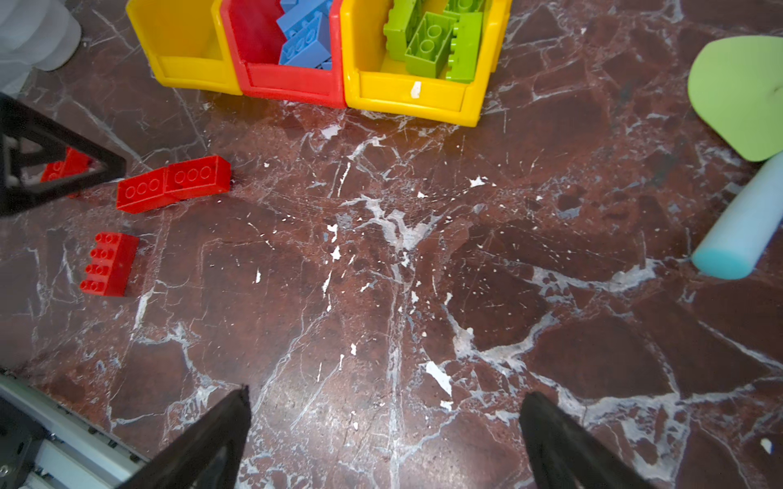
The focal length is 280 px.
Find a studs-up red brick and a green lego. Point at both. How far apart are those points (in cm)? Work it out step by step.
Studs-up red brick: pixel (191, 179), depth ~ 29.4 cm
Green lego: pixel (403, 21), depth ~ 25.5 cm
Gap in the image plane ~ 25.7 cm
Depth gap = 29.4 - 25.5 = 3.9 cm
Straight-line distance = sqrt(gap in the image plane**2 + depth gap**2) = sqrt(25.7**2 + 3.9**2) = 26.0 cm
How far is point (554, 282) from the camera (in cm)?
21.7
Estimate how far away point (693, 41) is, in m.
0.231
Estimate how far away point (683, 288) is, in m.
0.198
